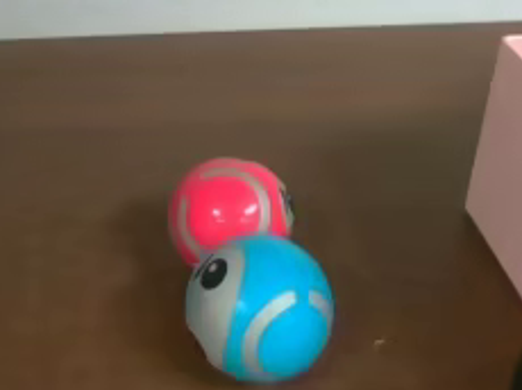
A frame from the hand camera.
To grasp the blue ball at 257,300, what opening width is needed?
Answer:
roughly 56 millimetres
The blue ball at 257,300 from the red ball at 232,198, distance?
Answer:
Looks like 64 millimetres.
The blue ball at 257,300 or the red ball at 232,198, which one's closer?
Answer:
The blue ball, by the look of it.
